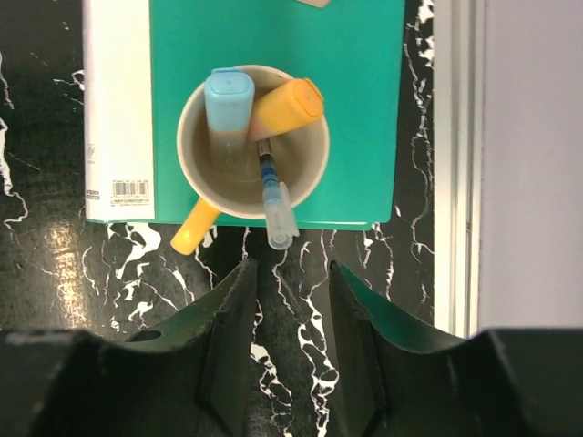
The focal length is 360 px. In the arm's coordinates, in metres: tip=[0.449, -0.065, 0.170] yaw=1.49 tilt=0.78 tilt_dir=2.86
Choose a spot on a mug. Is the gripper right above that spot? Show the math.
Mug: pixel (230, 198)
Where the gripper would land: (257, 225)
Gap right in the picture ≈ -0.023 m
Gap up in the picture ≈ 0.026 m
Picture right, in the arm's axes = (cos(yaw), sin(yaw)) = (cos(1.49), sin(1.49)) = (0.081, 0.997)
Picture up, in the arm's axes = (-sin(yaw), cos(yaw)) = (-0.997, 0.081)
Move = gap right * picture right + gap up * picture up = -0.023 * (0.081, 0.997) + 0.026 * (-0.997, 0.081) = (-0.028, -0.021) m
New position = tip + move = (0.449, -0.065) + (-0.028, -0.021) = (0.421, -0.086) m
Length of the move = sqrt((-0.028)^2 + (-0.021)^2) = 0.035 m
Lined up (within 0.02 m)? 0.035 >= 0.02, so no
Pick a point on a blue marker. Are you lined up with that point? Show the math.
Blue marker: pixel (230, 88)
Where the gripper would land: (257, 225)
Gap right in the picture ≈ -0.022 m
Gap up in the picture ≈ 0.079 m
Picture right, in the arm's axes = (cos(yaw), sin(yaw)) = (cos(1.49), sin(1.49)) = (0.081, 0.997)
Picture up, in the arm's axes = (-sin(yaw), cos(yaw)) = (-0.997, 0.081)
Move = gap right * picture right + gap up * picture up = -0.022 * (0.081, 0.997) + 0.079 * (-0.997, 0.081) = (-0.081, -0.016) m
New position = tip + move = (0.449, -0.065) + (-0.081, -0.016) = (0.368, -0.081) m
Length of the move = sqrt((-0.081)^2 + (-0.016)^2) = 0.083 m
Lined up (within 0.02 m)? 0.083 >= 0.02, so no
